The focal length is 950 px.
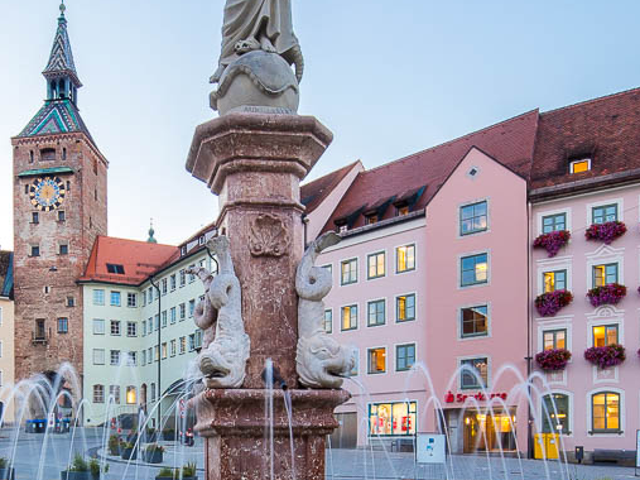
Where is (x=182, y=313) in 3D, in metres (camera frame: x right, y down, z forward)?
(-9.87, 5.29, 67.79)

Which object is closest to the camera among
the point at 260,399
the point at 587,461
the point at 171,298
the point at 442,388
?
the point at 260,399

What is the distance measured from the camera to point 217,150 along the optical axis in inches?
317

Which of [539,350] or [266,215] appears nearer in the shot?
[266,215]

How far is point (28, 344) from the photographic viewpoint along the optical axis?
7485 cm

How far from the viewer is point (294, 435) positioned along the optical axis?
24.7 feet

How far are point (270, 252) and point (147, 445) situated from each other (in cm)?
2644

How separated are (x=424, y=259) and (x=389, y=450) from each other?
353 inches

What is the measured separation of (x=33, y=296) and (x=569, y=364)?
4870cm

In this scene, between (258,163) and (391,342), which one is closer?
(258,163)

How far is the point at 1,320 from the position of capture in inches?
2932

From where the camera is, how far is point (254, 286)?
308 inches

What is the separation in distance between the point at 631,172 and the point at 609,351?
6965 millimetres

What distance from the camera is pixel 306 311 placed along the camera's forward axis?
7792 millimetres

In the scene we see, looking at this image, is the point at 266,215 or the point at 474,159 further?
the point at 474,159

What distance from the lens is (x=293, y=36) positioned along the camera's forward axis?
8.69m

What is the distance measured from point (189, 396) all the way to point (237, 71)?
2924 mm

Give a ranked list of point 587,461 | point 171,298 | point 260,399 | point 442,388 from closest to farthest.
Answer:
1. point 260,399
2. point 587,461
3. point 442,388
4. point 171,298

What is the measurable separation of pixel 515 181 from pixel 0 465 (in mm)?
28941

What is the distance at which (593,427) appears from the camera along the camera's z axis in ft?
128

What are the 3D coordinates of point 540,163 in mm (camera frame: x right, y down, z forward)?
(9620, -3431, 43494)

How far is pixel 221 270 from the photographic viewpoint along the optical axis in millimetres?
7752

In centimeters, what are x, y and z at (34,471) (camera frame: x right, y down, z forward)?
(-849, 691, 2794)
